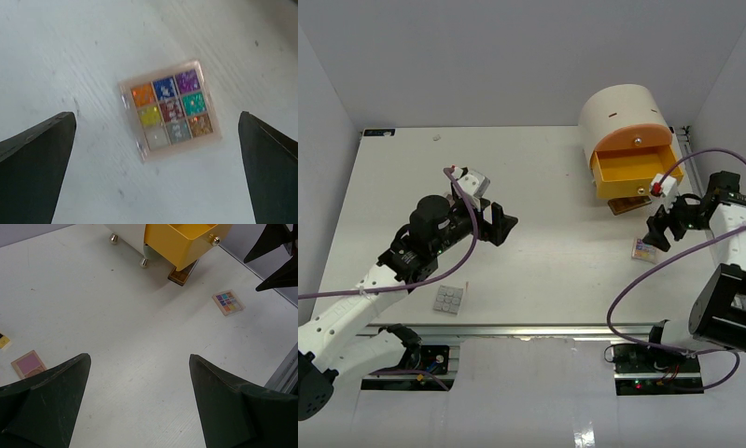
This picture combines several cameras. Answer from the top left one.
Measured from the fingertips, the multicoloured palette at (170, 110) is 0.113 meters away.
